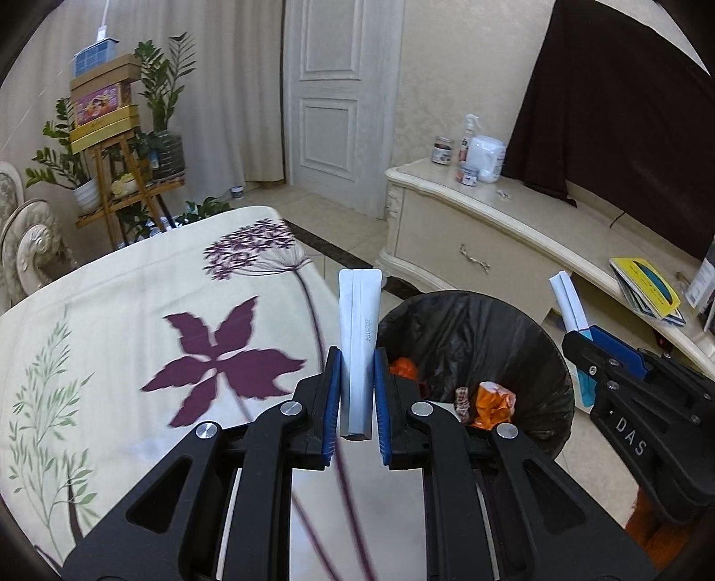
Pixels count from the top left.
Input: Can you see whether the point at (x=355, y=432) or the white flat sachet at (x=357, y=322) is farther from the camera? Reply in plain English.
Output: The white flat sachet at (x=357, y=322) is the more distant one.
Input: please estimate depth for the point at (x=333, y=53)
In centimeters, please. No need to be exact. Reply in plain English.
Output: It's 119 cm away.
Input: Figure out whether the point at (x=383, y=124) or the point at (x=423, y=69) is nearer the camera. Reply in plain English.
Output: The point at (x=423, y=69) is closer.
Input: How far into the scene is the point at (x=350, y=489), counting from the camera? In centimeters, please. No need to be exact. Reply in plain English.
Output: Depth: 13 cm.
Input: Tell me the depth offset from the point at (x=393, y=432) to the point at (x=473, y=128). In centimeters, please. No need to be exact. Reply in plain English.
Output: My estimate is 79 cm.
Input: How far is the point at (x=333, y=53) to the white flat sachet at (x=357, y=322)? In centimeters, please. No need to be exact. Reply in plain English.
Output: roughly 177 cm
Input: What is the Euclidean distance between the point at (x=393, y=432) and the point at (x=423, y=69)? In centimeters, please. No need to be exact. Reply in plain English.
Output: 148 cm
